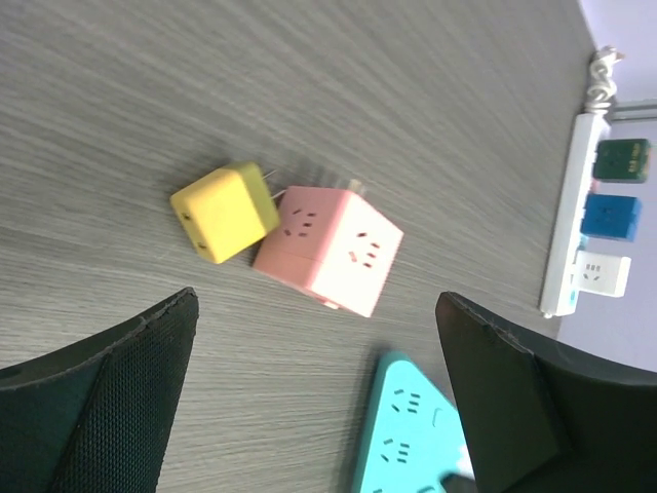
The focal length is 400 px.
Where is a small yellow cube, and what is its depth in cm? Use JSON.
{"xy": [224, 211], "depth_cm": 20.5}
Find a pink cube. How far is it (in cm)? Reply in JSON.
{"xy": [334, 250], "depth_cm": 21.7}
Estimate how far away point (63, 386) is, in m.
0.07
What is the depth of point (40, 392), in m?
0.07
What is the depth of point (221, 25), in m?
0.21
